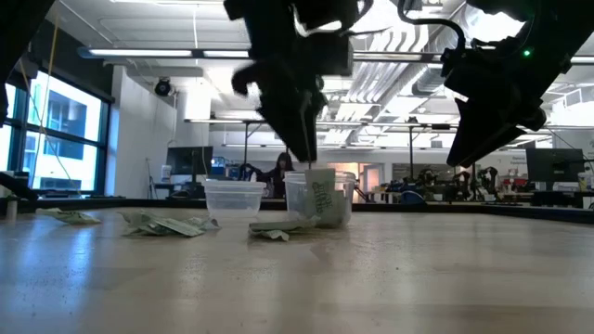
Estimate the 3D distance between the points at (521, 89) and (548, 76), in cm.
2.6
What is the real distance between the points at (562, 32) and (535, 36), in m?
0.020
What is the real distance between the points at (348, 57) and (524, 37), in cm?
18.0
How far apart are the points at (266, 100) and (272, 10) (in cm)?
10.9
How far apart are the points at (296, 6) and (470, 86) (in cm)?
21.3
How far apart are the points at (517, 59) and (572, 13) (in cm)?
5.4
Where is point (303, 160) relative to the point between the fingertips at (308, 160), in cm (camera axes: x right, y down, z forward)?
-0.6, 0.0, -2.0
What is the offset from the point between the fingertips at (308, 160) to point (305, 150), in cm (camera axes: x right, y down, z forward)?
-0.4, -1.0, -2.3
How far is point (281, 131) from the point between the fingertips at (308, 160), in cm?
5.0
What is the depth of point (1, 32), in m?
0.366
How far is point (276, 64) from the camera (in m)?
0.270
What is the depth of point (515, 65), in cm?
31.4
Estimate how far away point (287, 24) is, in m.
0.346
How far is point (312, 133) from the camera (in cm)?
37.8
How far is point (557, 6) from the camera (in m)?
0.290
